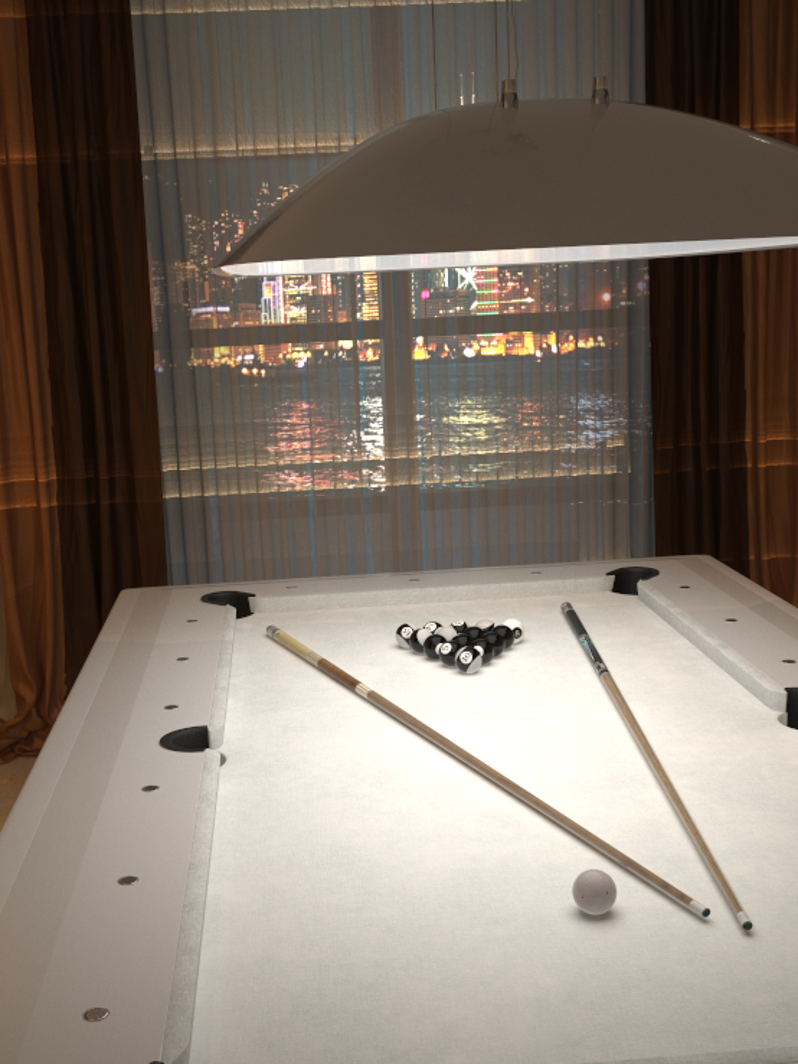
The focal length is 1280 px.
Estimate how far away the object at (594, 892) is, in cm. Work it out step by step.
Opposite edges: (594, 868), (594, 916)
True size ≈ 6.2 cm
Apparent size = 916 − 868 = 48 px
Depth = focal length × true size ÷ apparent size = 1280 × 6.2 ÷ 48 = 165.3 cm
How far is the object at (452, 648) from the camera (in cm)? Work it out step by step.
Opposite edges: (396, 637), (522, 635)
True size ≈ 28.0 cm
Apparent size = √((522 − 396)² + (637 − 635)²) = 126 px
Depth = focal length × true size ÷ apparent size = 1280 × 28.0 ÷ 126 = 284.4 cm
